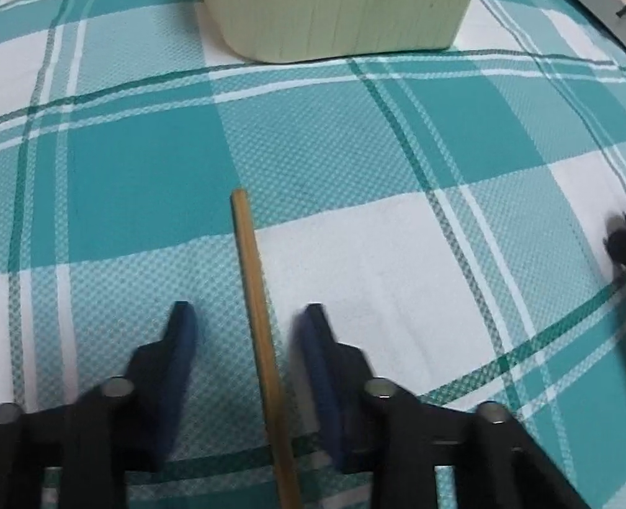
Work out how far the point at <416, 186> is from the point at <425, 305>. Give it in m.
0.052 m
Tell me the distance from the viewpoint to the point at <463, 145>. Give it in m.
0.175 m
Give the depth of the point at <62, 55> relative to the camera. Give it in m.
0.164 m
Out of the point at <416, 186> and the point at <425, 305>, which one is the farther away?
the point at <416, 186>
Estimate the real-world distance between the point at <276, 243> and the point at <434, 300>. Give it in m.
0.062 m
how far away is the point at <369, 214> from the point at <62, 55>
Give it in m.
0.192 m
